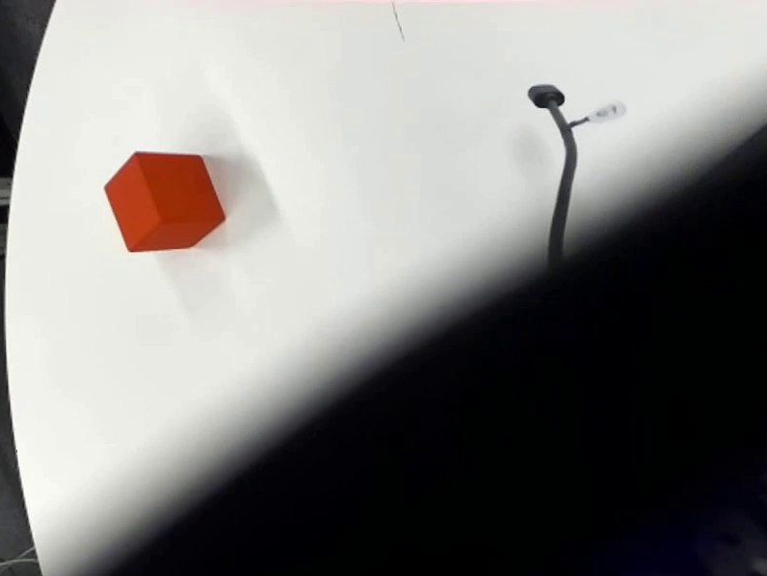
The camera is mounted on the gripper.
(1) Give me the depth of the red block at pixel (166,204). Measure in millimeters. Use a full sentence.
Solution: In this image, the depth of the red block at pixel (166,204) is roughly 467mm.
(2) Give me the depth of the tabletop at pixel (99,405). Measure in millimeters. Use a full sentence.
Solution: In this image, the depth of the tabletop at pixel (99,405) is roughly 684mm.
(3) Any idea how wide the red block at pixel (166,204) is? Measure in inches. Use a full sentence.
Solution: The physical width of the red block at pixel (166,204) comes out to 2.9in.
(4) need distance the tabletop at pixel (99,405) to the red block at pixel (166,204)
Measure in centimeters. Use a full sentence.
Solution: The distance separating the tabletop at pixel (99,405) and the red block at pixel (166,204) is roughly 30.3cm.
